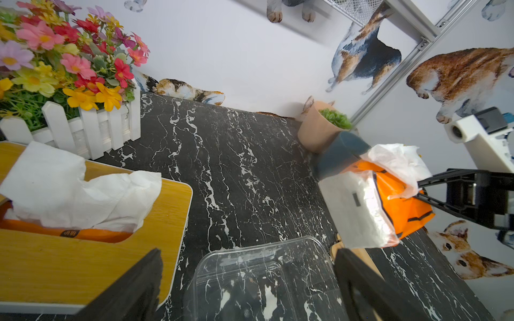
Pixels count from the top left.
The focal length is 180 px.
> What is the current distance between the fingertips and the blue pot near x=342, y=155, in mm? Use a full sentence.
The distance from the fingertips to the blue pot near x=342, y=155 is 448mm.
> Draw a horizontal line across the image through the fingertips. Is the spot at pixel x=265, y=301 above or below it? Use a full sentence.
The spot at pixel x=265, y=301 appears below the fingertips in the image.
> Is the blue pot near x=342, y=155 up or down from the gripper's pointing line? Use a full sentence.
In the gripper's own frame, the vertical direction toward the blue pot near x=342, y=155 is down.
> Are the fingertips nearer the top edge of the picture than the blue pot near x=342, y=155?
No.
